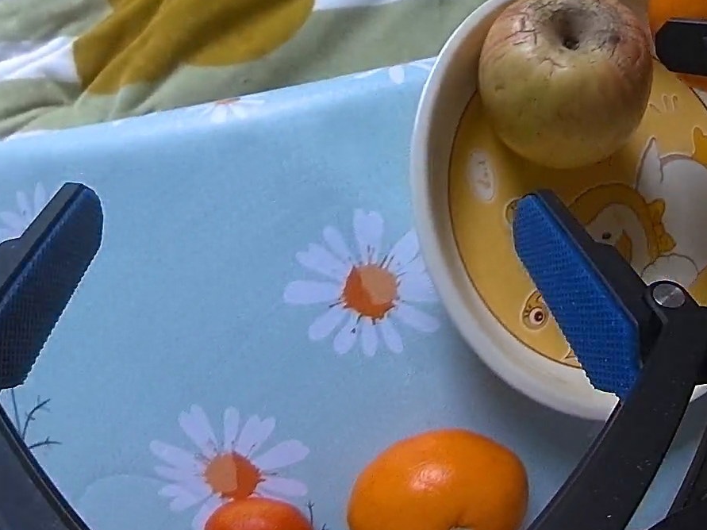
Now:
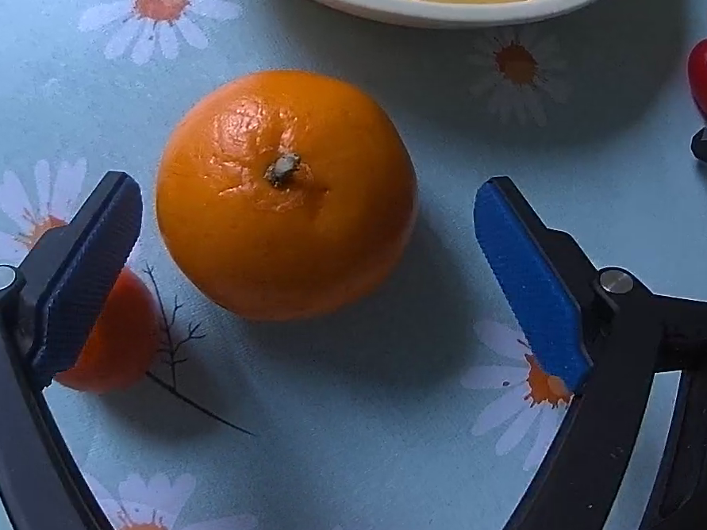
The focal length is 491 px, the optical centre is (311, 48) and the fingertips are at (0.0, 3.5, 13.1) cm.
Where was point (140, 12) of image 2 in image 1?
[347, 301]
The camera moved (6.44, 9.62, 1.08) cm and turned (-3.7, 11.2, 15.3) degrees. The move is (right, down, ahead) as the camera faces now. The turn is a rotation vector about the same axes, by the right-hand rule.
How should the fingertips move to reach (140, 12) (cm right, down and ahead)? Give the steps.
Same point in image 1: (347, 301)
Lens distortion: too large to triangulate
Depth by eye ~ 16.7 cm
Right of the camera ~ -6.1 cm
Down from the camera ~ -1.3 cm
Offset = (right, down, depth) - fingertips = (-6.1, -1.3, 16.7) - (0.0, 3.5, 13.1) = (-6.1, -4.8, 3.6) cm
Between the fingers? no
